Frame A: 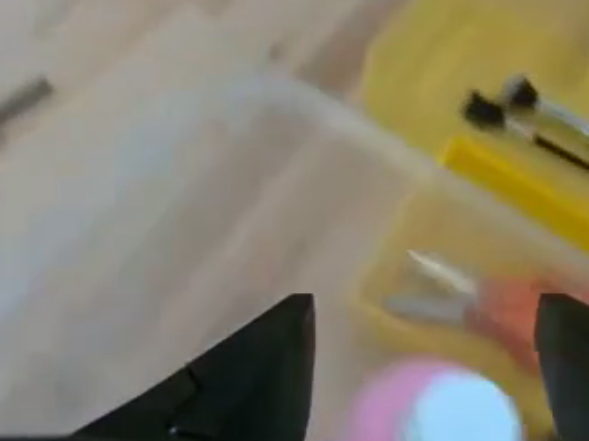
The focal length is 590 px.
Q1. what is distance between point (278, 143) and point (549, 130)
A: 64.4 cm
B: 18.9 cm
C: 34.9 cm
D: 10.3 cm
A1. B

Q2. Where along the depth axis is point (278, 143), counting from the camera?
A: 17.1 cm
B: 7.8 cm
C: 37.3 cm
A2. C

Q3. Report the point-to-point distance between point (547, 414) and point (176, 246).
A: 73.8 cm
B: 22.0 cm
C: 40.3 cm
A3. B

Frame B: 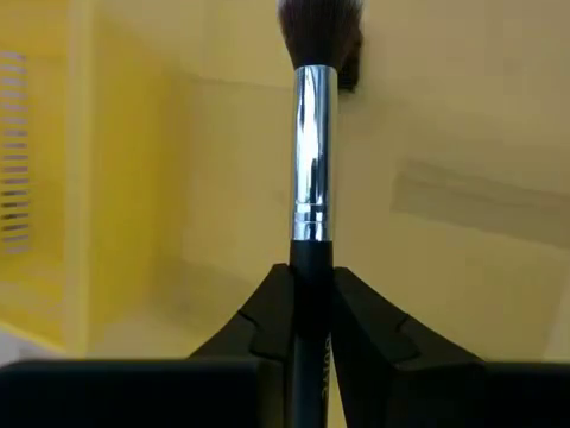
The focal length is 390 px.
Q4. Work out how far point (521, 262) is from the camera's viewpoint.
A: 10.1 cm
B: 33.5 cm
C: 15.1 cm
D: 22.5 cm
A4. C

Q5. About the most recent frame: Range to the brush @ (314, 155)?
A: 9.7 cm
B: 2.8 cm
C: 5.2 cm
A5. A

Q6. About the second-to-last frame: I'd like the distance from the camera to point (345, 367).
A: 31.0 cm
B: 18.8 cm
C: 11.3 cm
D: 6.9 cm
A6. A

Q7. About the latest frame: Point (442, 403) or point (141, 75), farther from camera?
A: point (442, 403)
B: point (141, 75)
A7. B

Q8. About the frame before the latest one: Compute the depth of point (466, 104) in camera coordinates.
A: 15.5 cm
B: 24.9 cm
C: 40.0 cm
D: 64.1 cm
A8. C

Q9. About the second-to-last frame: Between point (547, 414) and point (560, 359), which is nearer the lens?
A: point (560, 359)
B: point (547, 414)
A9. A

